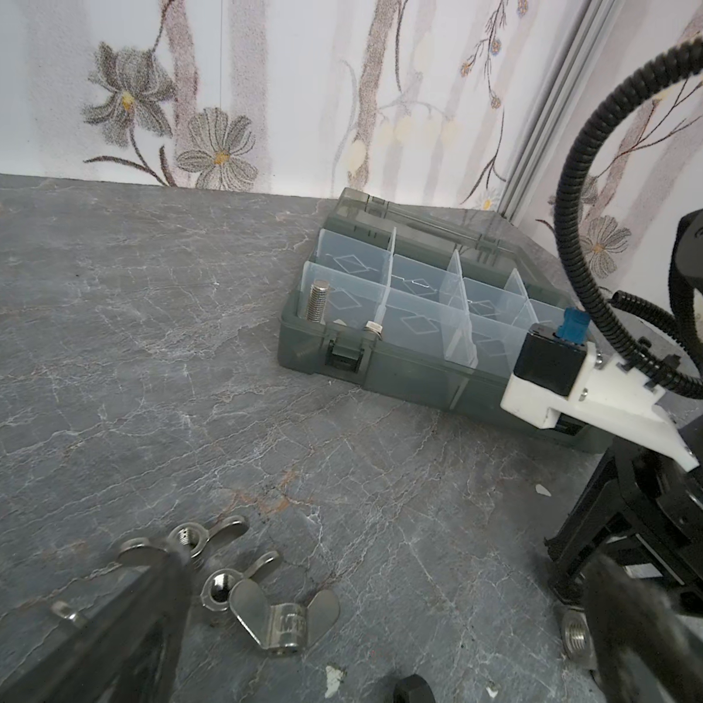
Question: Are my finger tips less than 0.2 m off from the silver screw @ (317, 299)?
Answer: no

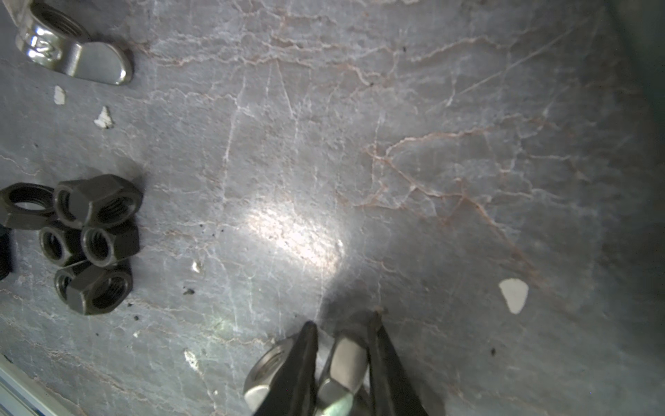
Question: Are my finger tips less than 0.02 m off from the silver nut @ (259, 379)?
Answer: no

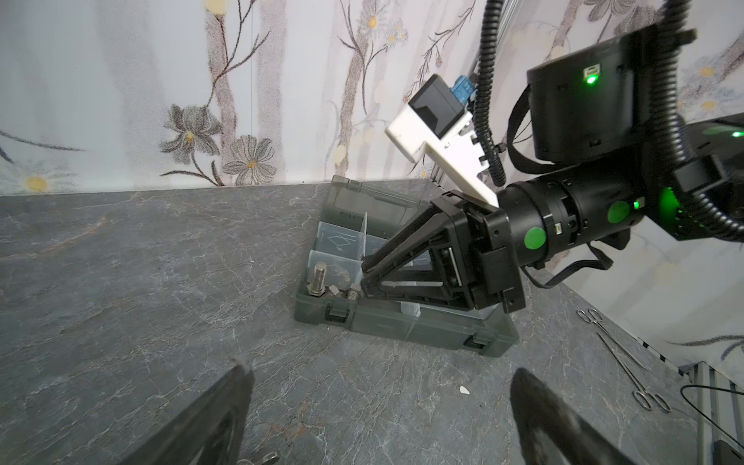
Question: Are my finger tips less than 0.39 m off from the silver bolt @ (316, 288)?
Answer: yes

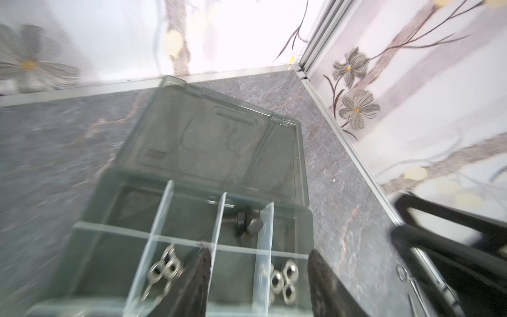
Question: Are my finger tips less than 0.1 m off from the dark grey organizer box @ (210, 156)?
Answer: no

